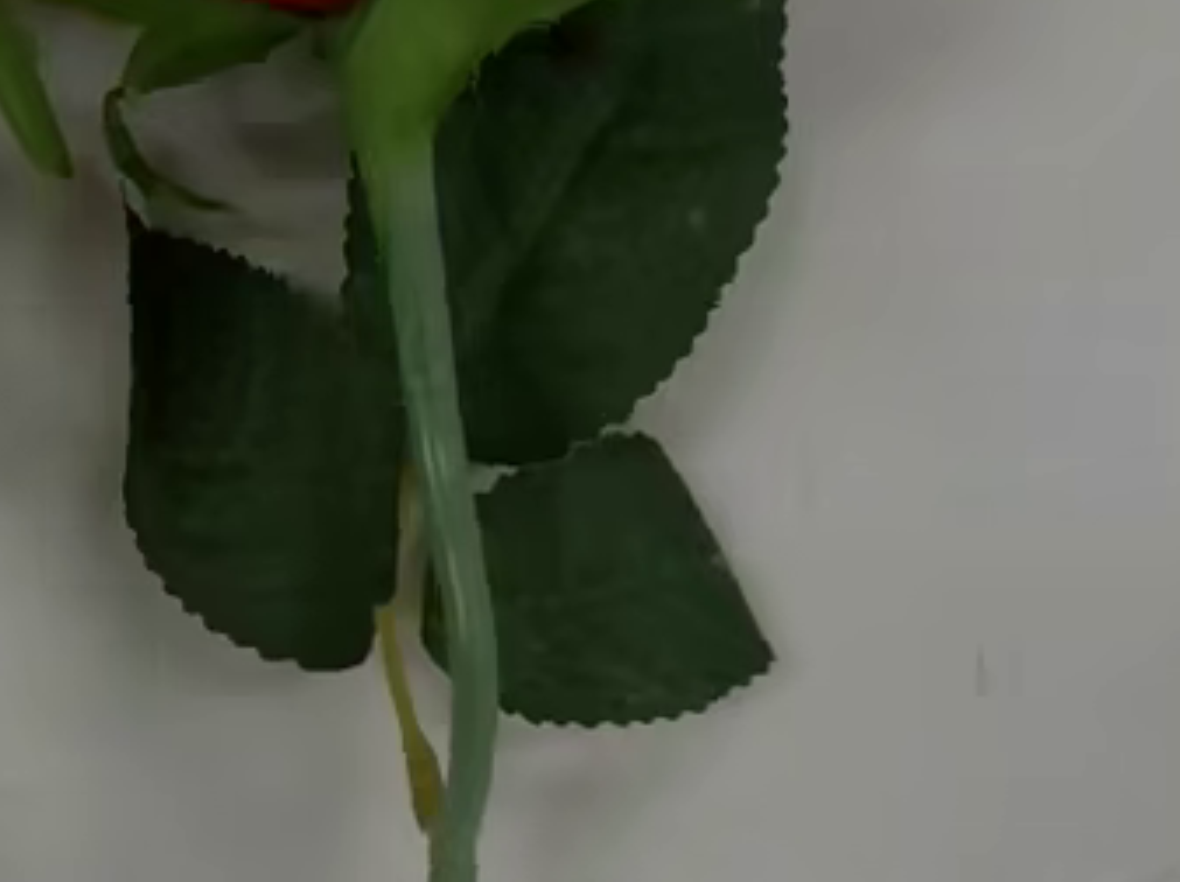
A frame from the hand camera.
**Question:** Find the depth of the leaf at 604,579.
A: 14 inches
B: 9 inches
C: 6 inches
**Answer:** C

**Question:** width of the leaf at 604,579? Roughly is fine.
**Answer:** 1 inch.

